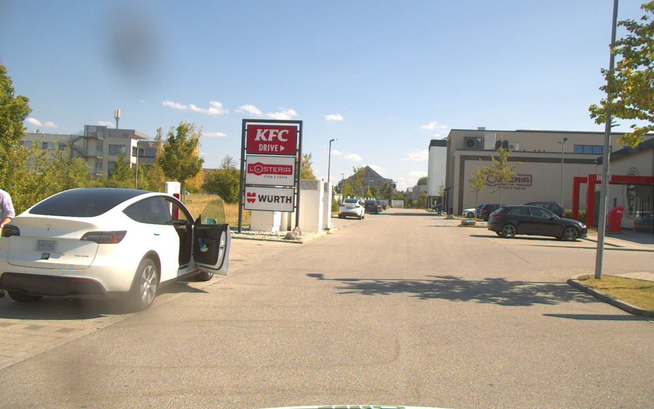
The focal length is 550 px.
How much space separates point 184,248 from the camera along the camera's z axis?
10261 mm

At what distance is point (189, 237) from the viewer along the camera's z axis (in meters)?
9.88

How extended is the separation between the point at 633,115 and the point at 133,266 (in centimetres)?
967

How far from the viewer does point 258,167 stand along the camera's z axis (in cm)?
2162

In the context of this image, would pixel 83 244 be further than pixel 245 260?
No

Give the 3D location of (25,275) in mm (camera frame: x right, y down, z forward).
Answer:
(-3860, 888, 6925)

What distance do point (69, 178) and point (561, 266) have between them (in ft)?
141

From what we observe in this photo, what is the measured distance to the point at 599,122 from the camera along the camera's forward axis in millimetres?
11599

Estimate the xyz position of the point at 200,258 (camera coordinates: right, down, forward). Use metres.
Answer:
(-2.32, 0.96, 9.63)

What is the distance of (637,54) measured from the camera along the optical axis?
402 inches

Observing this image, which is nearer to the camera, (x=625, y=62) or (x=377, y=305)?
(x=377, y=305)

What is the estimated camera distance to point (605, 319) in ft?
24.6

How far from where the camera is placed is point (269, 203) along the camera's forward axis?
2160cm

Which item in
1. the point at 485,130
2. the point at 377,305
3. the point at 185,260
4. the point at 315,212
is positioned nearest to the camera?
the point at 377,305

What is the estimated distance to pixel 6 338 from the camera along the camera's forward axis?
6038 mm

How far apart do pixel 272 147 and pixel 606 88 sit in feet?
44.2

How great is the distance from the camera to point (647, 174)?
39.1m

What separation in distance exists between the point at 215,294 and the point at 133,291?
6.49 feet

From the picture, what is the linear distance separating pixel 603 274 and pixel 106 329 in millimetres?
9895

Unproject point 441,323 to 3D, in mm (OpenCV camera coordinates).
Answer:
(1437, 1536, 7219)

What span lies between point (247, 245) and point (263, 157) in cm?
474

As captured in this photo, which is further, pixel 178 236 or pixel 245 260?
pixel 245 260

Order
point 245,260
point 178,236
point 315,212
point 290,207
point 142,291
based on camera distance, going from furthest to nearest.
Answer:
point 315,212
point 290,207
point 245,260
point 178,236
point 142,291
